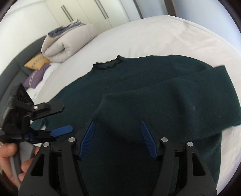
The estimated depth of the rolled beige duvet at (64, 45) from the camera is 83 cm.
The white bed at (150, 34) is at a depth of 42 cm.
In this image, the depth of pixel (139, 152) is roughly 13 cm.
Along the camera's viewing axis, pixel (182, 69) is 18 cm out.
From the viewpoint of this photo, pixel (154, 47) is 31 cm away.
The 3D distance between the rolled beige duvet at (64, 45) and the white bed at (150, 34) comes to 95 cm.
Looking through the camera, pixel (128, 171) is about 12 cm away.
Pixel (171, 82) appears at a camera distance of 16 cm.
